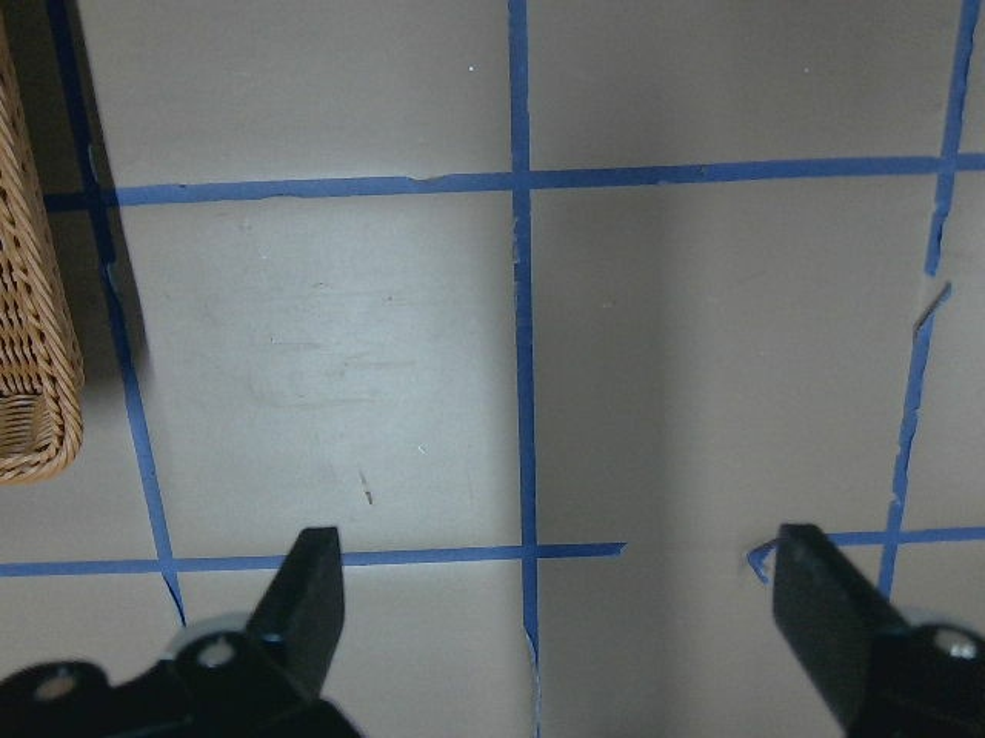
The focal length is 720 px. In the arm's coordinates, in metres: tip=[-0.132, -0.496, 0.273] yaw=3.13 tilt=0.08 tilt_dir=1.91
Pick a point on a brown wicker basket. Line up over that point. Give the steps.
Brown wicker basket: at (39, 346)
Going straight down, the gripper lands at: (521, 301)
Error right in the image ≈ -0.249 m
Error up in the image ≈ -0.007 m
Image right, in the arm's axes = (cos(yaw), sin(yaw)) = (cos(3.13), sin(3.13)) = (-1.000, 0.012)
Image up, in the arm's axes = (-sin(yaw), cos(yaw)) = (-0.012, -1.000)
Move = error right × image right + error up × image up = -0.249 × (-1.000, 0.012) + (-0.007) × (-0.012, -1.000) = (0.249, 0.004) m
Goal = tip + move = (-0.132, -0.496) + (0.249, 0.004) = (0.117, -0.492) m
Distance to move = √(0.249² + 0.004²) = 0.249 m
Lined up before moving (within 0.02 m)? 0.249 ≥ 0.02, so no
